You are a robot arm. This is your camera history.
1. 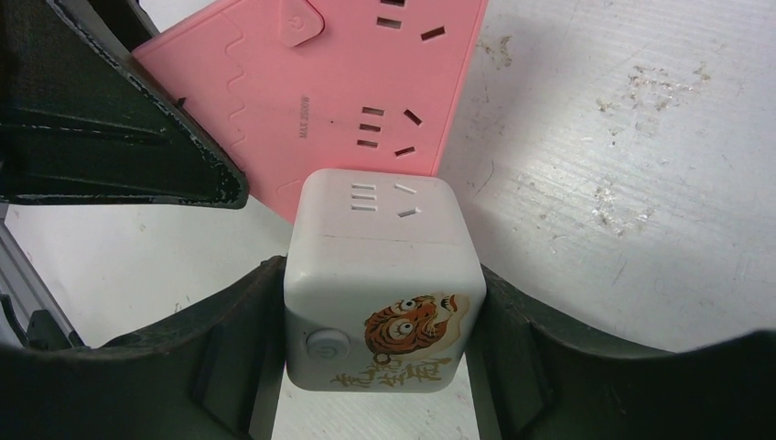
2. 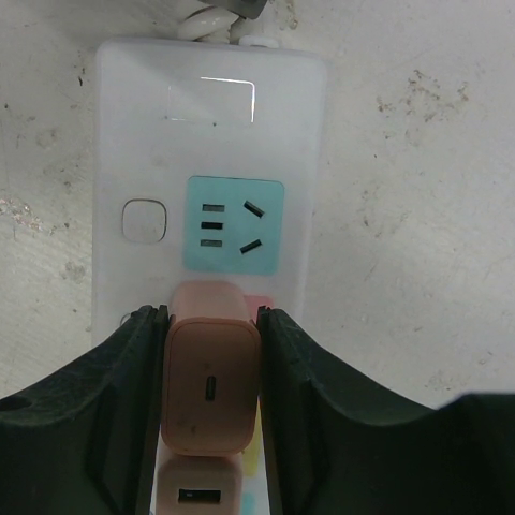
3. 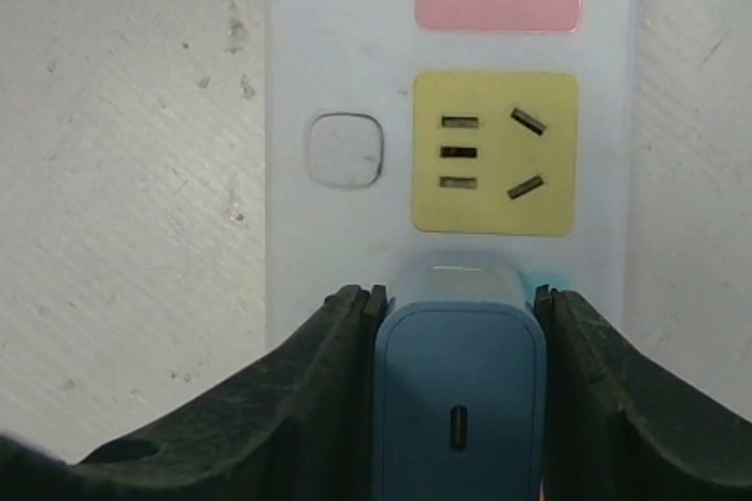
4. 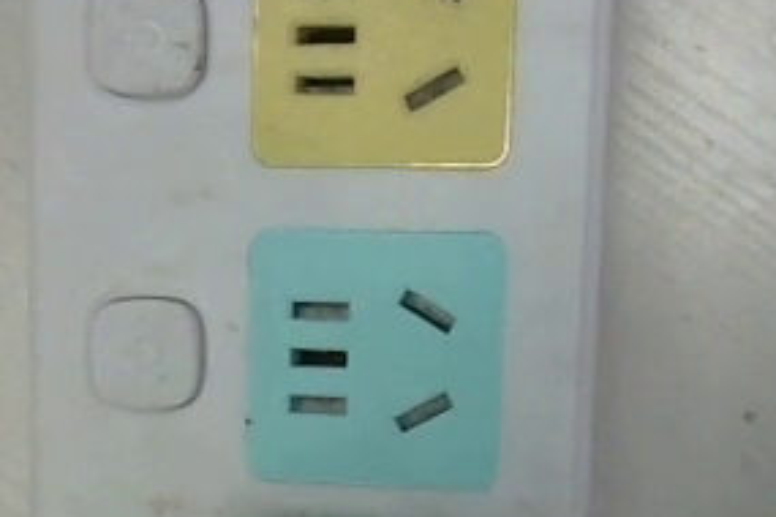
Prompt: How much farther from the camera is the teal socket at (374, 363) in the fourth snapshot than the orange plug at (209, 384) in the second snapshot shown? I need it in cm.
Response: 3.1 centimeters

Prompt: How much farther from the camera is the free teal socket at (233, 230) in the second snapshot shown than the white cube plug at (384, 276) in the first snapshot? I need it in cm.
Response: 6.2 centimeters

